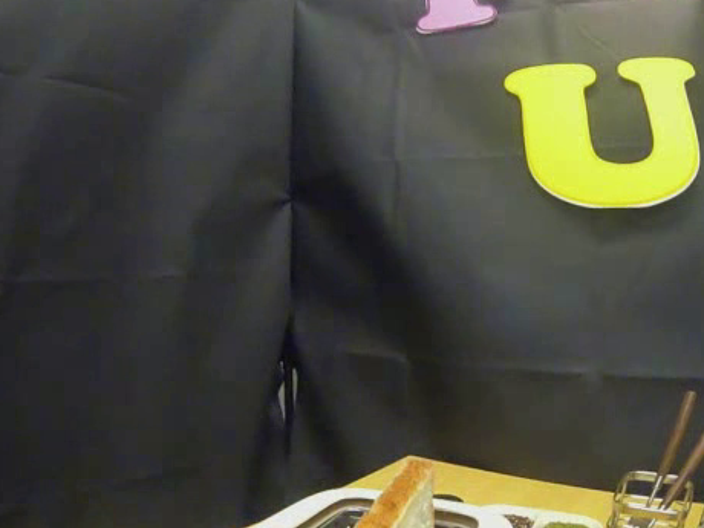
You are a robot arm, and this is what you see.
- How far away from the viewer does the spot at pixel (130, 176) sit? A rough figure will do.
- 707 mm
- Between the spot at pixel (678, 493) and the spot at pixel (537, 452), what's closest to the camera?
- The spot at pixel (678, 493)
- The spot at pixel (147, 20) is how far from the camera? A rough figure will do.
- 728 mm
- how far is it the spot at pixel (678, 493) to the spot at pixel (130, 176)
A rough figure will do.
- 851 mm
- Could you tell me how far apart the spot at pixel (253, 35) and the spot at pixel (537, 452) really are? A rough figure will do.
- 1035 mm
- How far into the scene is the spot at pixel (31, 309), counting from the camera? A rough figure will do.
- 567 mm
- Now determine: the spot at pixel (253, 35) or the spot at pixel (173, 60), which is farther from the camera?
- The spot at pixel (253, 35)
